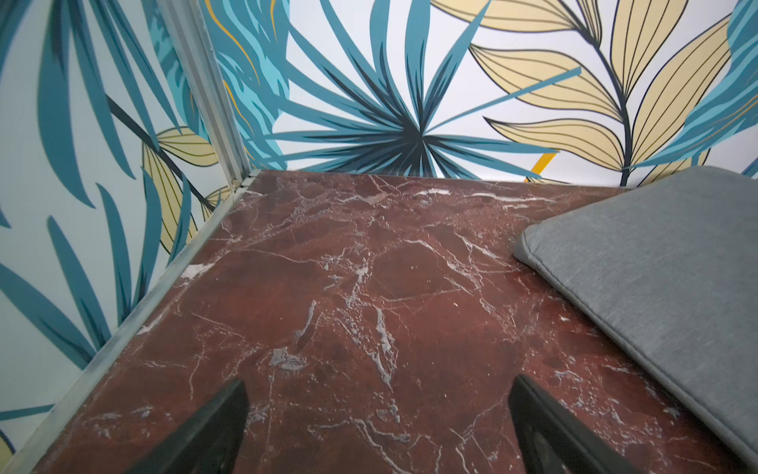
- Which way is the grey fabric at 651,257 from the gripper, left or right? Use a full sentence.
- Horizontally, the grey fabric at 651,257 is offset from the gripper to the right.
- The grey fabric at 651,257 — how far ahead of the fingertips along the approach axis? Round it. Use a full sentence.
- Along the gripper's pointing direction, the grey fabric at 651,257 lies ahead of the fingertips by 16 centimeters.
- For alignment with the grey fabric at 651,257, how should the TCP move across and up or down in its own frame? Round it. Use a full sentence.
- To line the gripper up with the grey fabric at 651,257 in its own frame, it should move 27 centimeters right and 5 centimeters down.
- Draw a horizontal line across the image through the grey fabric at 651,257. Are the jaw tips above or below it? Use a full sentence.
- The jaw tips appear below the grey fabric at 651,257 in the image.
